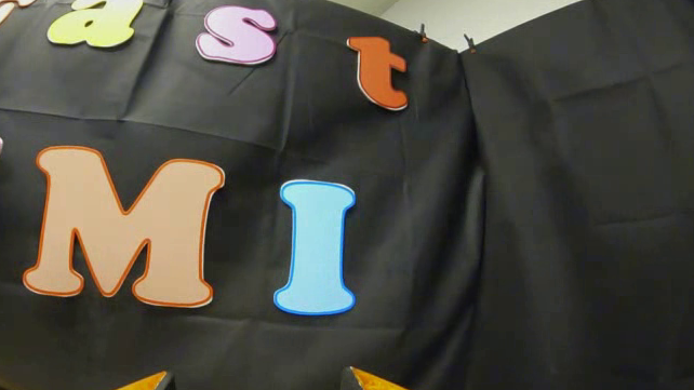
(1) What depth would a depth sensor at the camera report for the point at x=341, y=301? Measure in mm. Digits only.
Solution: 615
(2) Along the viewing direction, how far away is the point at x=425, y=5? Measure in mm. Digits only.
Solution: 1712
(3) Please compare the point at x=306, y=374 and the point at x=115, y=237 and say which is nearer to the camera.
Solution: point at x=115, y=237
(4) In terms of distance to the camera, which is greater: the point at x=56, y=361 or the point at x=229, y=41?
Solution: point at x=229, y=41
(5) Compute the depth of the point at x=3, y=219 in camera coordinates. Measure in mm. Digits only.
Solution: 344
